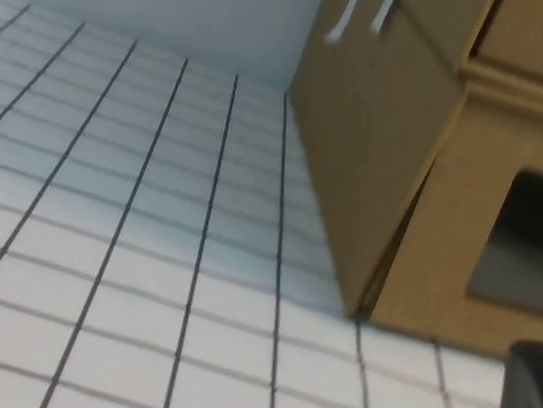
Q: Compared with point column 57, row 311, is point column 229, row 151 closer to the camera?
a) No
b) Yes
A: a)
Q: Compute the depth of point column 140, row 360 in camera coordinates.
a) 36.6 cm
b) 57.5 cm
A: a)
Q: Given point column 182, row 15 and point column 468, row 133, return the one farther from the camera.
a) point column 468, row 133
b) point column 182, row 15
A: b)
Q: how much further is point column 42, row 78 than point column 407, row 384 from the cam
a) 16.7 cm
b) 9.7 cm
c) 29.0 cm
d) 5.6 cm
A: a)
Q: how far point column 140, row 360 from point column 229, row 151
a) 25.6 cm
b) 46.7 cm
A: a)
Q: distance from point column 182, row 15 to point column 57, row 311?
a) 40.6 cm
b) 26.6 cm
A: a)
Q: If I drew a straight line from point column 42, row 78 to point column 407, row 384, how long would it be?
a) 12.6 cm
b) 20.8 cm
c) 56.6 cm
d) 34.4 cm
A: d)
